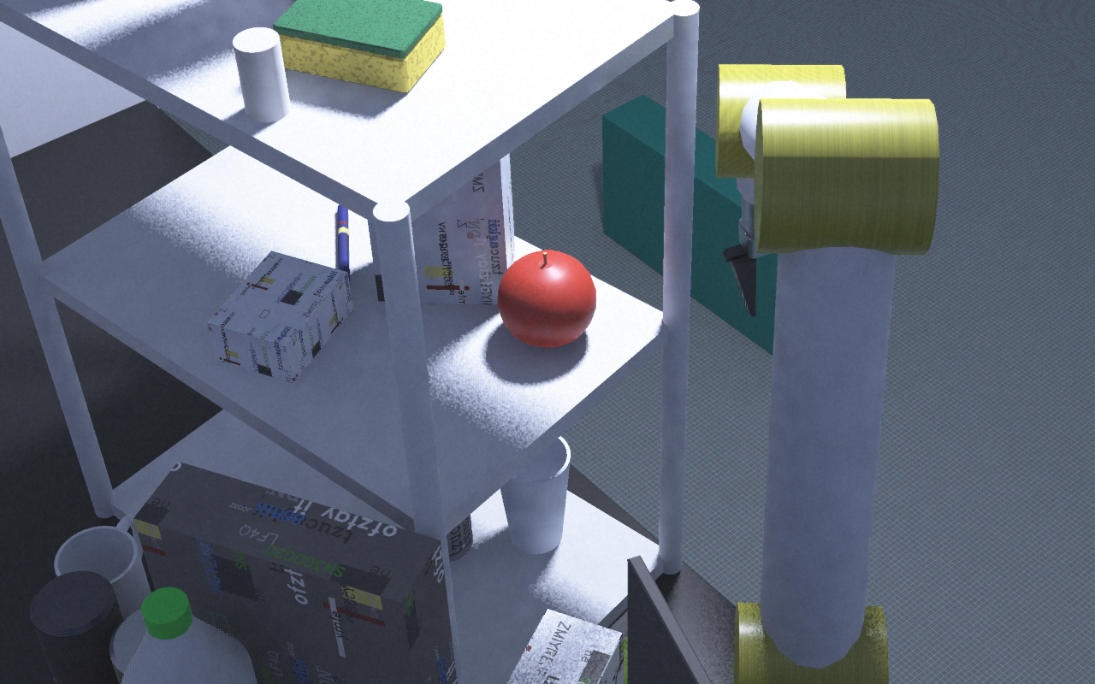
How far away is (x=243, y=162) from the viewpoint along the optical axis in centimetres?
145.3

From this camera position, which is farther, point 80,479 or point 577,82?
point 80,479

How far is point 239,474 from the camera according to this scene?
155.6 centimetres

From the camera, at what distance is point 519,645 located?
1399 mm

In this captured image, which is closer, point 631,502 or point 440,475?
point 440,475

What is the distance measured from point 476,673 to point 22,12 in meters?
0.629

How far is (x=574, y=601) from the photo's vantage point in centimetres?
143.2

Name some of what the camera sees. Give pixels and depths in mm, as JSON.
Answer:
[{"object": "can", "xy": [77, 627], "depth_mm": 1297}, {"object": "pen", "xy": [343, 239], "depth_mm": 1355}]

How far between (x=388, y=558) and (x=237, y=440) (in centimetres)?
52.3

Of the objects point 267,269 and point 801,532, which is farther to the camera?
point 267,269

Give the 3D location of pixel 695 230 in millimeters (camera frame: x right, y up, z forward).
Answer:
(261, 198, 2968)

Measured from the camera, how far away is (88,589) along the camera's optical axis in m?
1.325

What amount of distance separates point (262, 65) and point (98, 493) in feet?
2.152

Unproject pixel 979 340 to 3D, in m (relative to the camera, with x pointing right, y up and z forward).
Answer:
(0.766, 0.002, 2.968)

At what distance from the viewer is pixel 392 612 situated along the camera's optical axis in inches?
42.84

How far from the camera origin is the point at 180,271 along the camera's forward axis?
53.03 inches

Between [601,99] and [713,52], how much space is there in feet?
0.988

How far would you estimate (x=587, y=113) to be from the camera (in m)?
3.528
